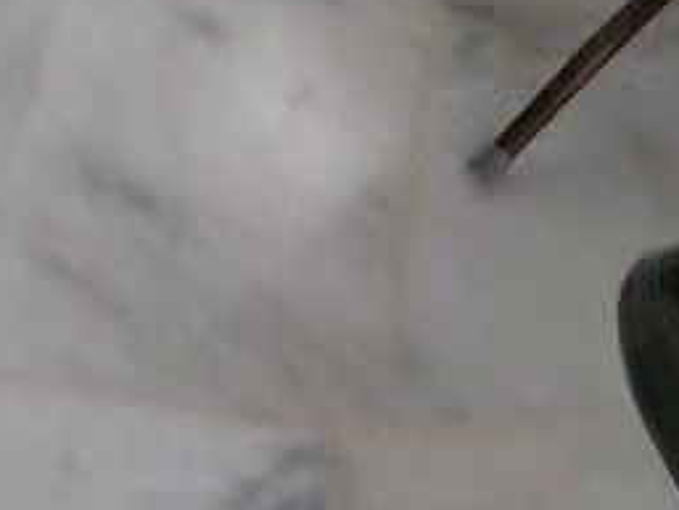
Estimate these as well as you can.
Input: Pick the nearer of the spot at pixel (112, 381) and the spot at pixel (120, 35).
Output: That would be the spot at pixel (112, 381).
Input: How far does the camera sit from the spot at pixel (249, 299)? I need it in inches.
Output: 32.2 inches.
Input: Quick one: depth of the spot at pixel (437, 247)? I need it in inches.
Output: Depth: 34.1 inches.
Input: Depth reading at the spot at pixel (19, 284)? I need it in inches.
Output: It's about 31.2 inches away.
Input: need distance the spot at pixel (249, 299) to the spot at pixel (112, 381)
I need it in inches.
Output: Straight line: 4.9 inches.
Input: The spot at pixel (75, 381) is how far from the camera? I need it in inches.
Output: That's 30.1 inches.
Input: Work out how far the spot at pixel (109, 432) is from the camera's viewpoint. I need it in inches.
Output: 29.7 inches from the camera.
